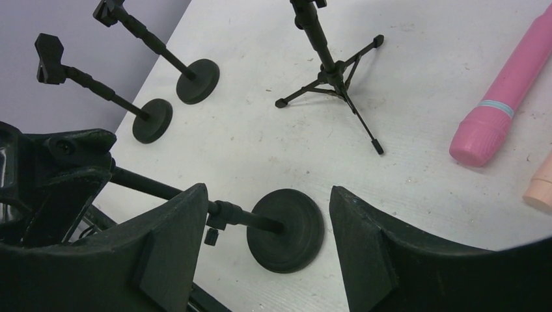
finger-to-glossy pink plastic microphone near <478, 140> gap	0.27 metres
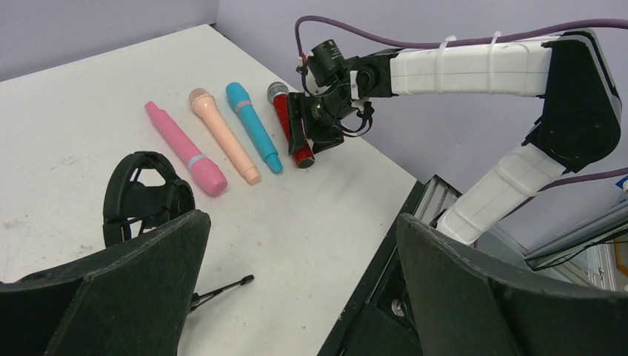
finger-to-pink mic near <208, 176> gap	0.43 metres
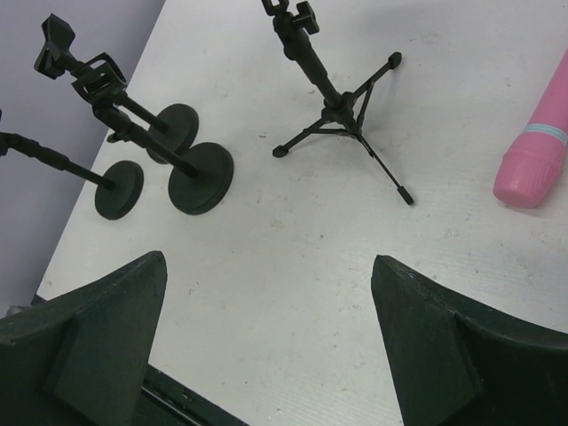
finger-to-glossy pink plastic microphone near <533, 159> gap	0.29 metres
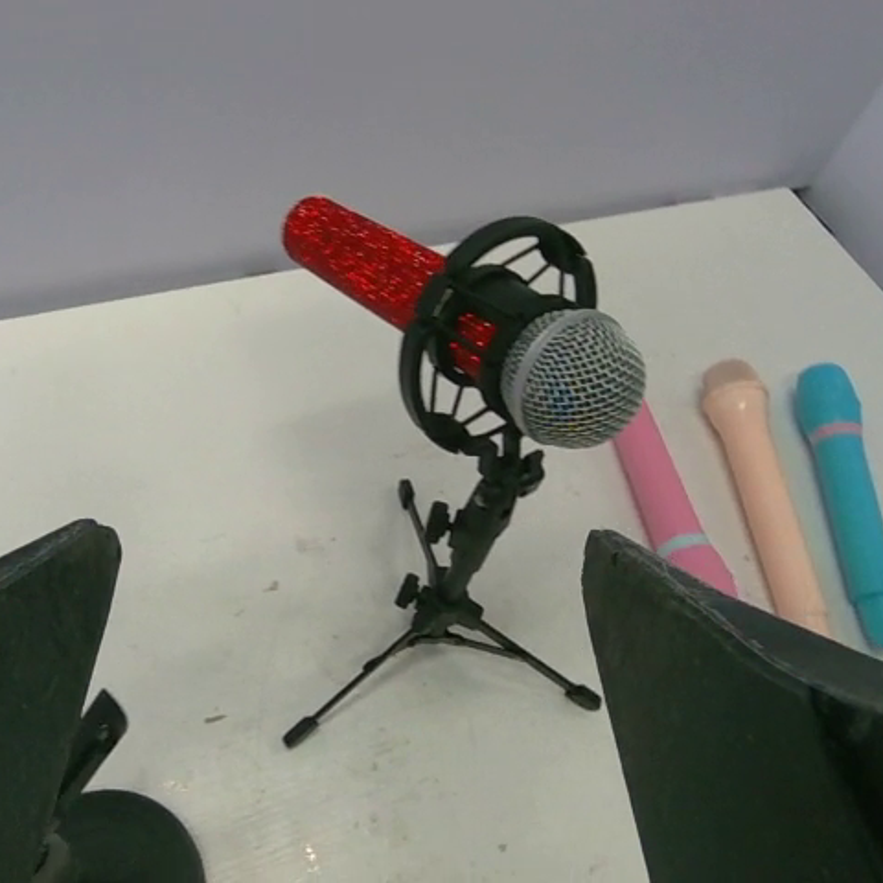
finger-to-stand near <438, 598> gap	0.33 metres
